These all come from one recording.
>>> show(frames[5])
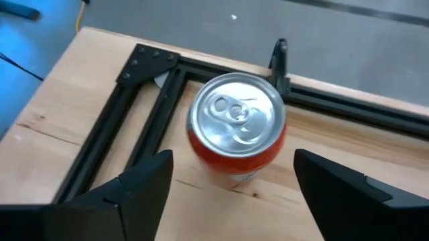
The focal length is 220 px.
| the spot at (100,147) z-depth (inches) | 9.3 |
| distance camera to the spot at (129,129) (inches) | 10.2 |
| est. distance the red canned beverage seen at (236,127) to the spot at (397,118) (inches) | 8.9 |
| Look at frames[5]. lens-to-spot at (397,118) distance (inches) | 9.5 |
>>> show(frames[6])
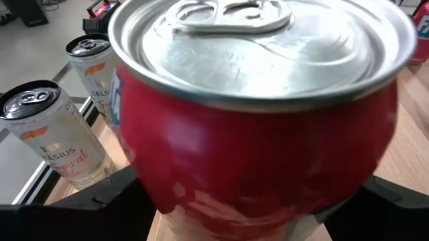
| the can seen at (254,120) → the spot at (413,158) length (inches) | 16.1 |
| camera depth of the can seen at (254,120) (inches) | 1.9 |
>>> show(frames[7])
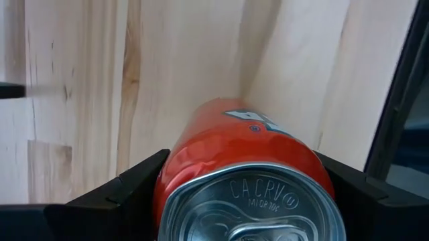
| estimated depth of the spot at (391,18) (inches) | 6.8 |
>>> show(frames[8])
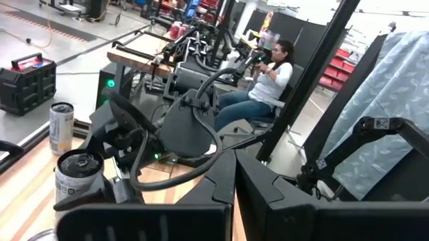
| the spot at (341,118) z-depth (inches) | 88.6 |
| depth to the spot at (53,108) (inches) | 23.1 |
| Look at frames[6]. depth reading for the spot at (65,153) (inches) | 9.0 |
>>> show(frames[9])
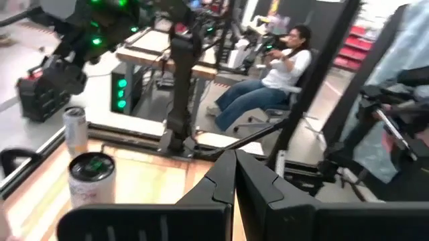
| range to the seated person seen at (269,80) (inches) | 84.8 |
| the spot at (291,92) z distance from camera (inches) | 83.6 |
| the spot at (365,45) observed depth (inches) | 152.2 |
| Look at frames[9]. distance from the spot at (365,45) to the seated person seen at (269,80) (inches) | 115.3 |
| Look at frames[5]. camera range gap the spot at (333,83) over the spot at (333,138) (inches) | 38.9 |
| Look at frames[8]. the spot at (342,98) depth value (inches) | 99.5 |
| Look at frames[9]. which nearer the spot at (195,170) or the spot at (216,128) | spot at (195,170) |
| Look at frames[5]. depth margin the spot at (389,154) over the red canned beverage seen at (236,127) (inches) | 4.4 |
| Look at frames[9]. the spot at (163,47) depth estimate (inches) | 74.1 |
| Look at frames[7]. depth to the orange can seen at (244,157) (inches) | 2.3 |
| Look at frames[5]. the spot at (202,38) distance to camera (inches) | 55.6 |
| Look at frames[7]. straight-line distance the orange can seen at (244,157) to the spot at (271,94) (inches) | 5.6 |
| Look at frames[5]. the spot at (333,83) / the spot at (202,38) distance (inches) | 33.2 |
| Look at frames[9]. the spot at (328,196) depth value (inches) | 81.6 |
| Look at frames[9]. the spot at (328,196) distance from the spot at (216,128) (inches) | 52.0 |
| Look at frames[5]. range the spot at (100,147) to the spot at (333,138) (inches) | 10.3 |
